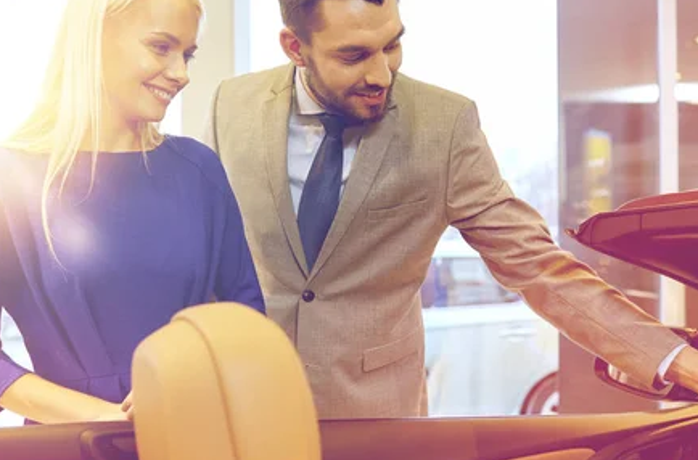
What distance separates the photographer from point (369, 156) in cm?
159

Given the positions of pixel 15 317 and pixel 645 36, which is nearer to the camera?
pixel 15 317

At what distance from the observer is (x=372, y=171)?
5.18ft

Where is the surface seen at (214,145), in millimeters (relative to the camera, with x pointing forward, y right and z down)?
(1765, -273, -172)

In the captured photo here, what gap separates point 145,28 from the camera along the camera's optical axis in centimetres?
127

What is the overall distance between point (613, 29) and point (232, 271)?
3.60 metres

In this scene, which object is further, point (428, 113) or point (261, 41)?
point (261, 41)

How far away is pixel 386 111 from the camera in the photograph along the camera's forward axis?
5.33 ft

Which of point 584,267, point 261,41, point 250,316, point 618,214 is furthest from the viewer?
point 261,41

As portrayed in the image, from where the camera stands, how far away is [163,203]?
4.32 ft

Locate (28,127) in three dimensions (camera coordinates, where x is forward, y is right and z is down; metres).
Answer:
(1.28, -0.47, -0.15)

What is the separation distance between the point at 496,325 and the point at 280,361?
4155 millimetres

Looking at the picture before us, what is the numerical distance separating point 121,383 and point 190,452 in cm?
63

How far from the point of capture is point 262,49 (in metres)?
4.32

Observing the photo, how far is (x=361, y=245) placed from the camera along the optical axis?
1.56m

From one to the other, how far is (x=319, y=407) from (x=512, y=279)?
42 cm

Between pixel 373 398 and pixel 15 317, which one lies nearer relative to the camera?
pixel 15 317

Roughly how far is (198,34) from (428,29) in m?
3.21

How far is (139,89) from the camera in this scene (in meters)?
1.29

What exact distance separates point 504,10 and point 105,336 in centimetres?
363

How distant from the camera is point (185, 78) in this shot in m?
1.32

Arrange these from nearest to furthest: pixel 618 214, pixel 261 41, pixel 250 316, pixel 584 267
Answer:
pixel 250 316
pixel 618 214
pixel 584 267
pixel 261 41

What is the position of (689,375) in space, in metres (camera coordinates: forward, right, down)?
(1.20, 0.49, 0.21)
